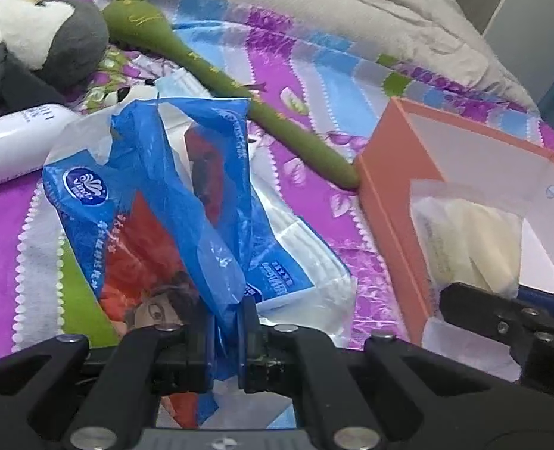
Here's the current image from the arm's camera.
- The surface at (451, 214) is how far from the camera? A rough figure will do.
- 203 millimetres
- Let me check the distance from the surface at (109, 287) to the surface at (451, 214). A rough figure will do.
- 156 millimetres
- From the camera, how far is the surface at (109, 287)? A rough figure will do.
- 156 millimetres
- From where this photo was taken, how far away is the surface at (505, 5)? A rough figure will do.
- 1708 millimetres
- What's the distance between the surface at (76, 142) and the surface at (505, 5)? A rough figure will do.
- 2175 millimetres
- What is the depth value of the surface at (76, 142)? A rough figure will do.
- 160 millimetres
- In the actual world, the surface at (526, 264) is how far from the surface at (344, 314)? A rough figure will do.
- 499 millimetres
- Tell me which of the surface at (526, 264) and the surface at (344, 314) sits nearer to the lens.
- the surface at (344, 314)
